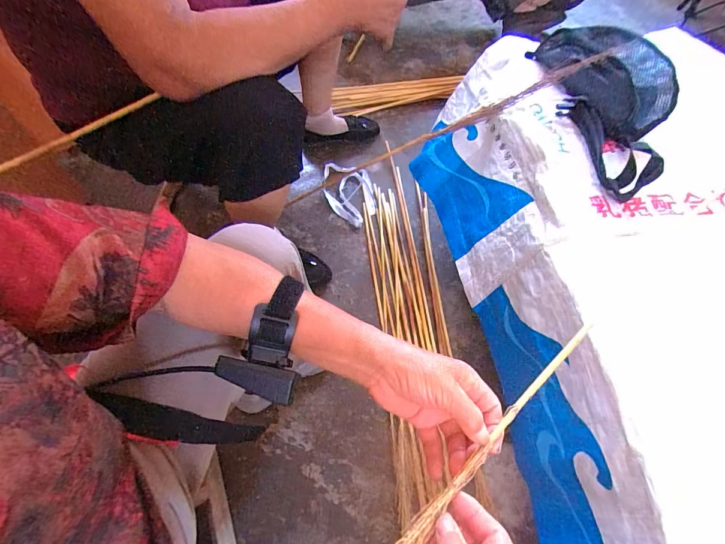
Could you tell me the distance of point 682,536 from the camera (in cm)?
32.2

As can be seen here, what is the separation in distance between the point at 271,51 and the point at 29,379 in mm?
424

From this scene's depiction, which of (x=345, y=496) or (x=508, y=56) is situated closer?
(x=345, y=496)

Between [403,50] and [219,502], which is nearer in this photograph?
[219,502]

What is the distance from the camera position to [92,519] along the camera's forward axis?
0.216 metres

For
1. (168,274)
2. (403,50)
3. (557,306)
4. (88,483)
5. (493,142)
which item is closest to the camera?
(88,483)

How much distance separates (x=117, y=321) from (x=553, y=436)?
1.652ft

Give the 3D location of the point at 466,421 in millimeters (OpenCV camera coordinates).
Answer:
(81, 117, 279)

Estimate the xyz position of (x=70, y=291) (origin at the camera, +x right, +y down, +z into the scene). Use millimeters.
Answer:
(-180, 12, 221)

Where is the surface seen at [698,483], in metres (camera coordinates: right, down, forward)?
(0.319, 0.200, 0.336)

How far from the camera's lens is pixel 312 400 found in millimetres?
676

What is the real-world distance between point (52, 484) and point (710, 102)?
943 mm

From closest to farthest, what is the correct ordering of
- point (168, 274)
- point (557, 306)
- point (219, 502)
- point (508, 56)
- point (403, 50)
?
point (168, 274) < point (557, 306) < point (219, 502) < point (508, 56) < point (403, 50)

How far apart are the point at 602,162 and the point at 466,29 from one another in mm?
1117

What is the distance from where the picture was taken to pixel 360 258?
2.782 feet

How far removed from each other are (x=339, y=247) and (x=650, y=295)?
60.2 centimetres

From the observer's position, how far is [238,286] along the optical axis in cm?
29.1

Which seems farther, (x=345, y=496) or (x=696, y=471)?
(x=345, y=496)

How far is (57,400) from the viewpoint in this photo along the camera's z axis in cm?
19.7

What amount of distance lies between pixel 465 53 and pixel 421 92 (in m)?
0.374

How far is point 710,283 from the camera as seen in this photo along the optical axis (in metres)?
0.441

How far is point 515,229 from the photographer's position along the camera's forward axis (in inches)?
22.21

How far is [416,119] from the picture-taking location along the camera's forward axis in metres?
1.101
